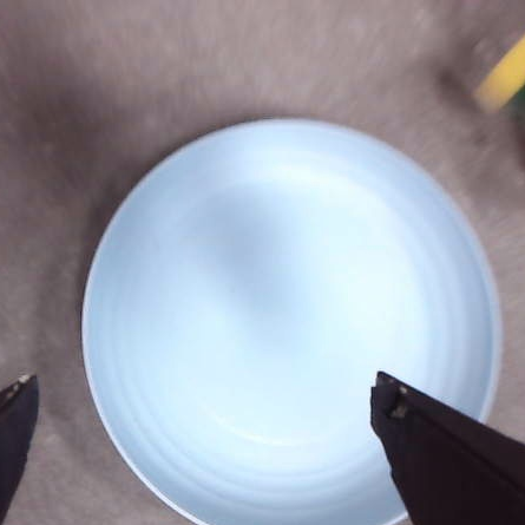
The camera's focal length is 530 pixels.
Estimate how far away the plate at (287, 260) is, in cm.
26.6
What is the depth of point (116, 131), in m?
0.291
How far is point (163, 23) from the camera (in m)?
0.301
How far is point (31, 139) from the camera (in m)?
0.287
